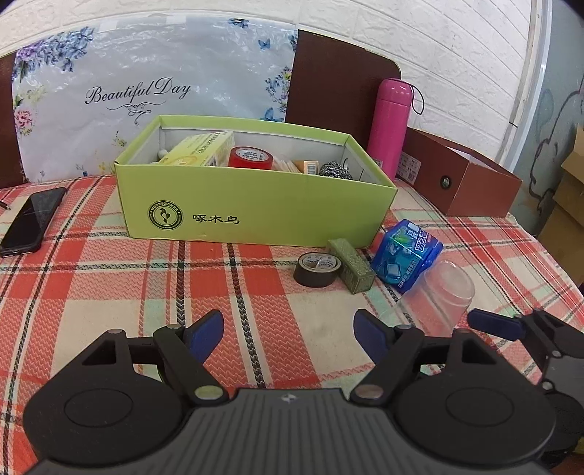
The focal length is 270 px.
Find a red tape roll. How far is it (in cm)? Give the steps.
Location: (242, 157)
Edges: (229, 156), (273, 159)
Apparent size = sqrt((273 - 229)^2 + (159 - 156)^2) = 44 px
Physical size ≈ 4.6 cm
Distance from the camera = focal length * physical size / apparent size = 270 * 4.6 / 44 = 28.2 cm
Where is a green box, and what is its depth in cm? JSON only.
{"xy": [167, 201], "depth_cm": 23.3}
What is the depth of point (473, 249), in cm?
36.7
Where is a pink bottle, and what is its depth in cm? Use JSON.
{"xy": [394, 94], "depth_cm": 37.8}
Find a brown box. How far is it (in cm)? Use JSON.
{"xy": [457, 178], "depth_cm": 38.6}
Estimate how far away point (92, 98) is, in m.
0.29
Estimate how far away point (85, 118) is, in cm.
30.1
